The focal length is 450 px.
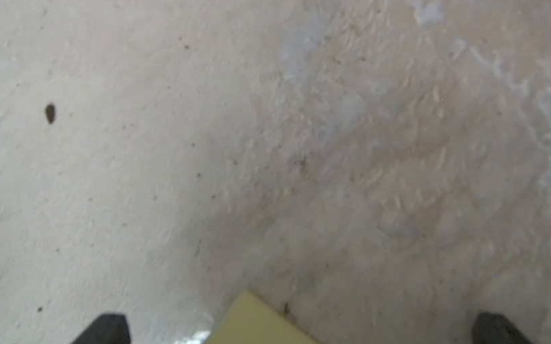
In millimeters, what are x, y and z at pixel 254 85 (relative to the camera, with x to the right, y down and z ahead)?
(-5, -20, 110)

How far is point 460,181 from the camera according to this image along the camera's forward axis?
0.10 metres

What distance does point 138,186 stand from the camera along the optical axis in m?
0.12

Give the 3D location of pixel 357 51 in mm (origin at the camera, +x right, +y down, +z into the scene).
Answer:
(19, -26, 102)

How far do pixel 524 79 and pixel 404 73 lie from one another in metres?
0.03

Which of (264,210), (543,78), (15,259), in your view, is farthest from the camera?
(15,259)

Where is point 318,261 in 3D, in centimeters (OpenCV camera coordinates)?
(1.0, 1.9, 11.2)

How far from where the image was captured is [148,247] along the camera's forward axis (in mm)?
124

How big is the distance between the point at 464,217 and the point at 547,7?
0.149 feet

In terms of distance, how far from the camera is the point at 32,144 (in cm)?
13.1

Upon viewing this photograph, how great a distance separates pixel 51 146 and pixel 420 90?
0.10 meters

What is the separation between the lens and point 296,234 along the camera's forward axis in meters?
0.11

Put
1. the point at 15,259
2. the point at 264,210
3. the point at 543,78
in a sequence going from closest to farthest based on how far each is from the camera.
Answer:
the point at 543,78 → the point at 264,210 → the point at 15,259

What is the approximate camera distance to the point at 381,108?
0.10m

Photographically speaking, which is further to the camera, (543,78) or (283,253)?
(283,253)

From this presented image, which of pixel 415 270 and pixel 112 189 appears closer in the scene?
pixel 415 270

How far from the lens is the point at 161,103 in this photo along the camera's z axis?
118 mm

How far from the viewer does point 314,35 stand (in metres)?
0.10

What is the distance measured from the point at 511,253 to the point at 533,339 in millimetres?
17

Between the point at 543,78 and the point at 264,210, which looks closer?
the point at 543,78

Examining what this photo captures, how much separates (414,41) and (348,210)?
0.04 m

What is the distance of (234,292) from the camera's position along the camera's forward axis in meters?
0.12

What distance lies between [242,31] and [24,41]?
6.5cm
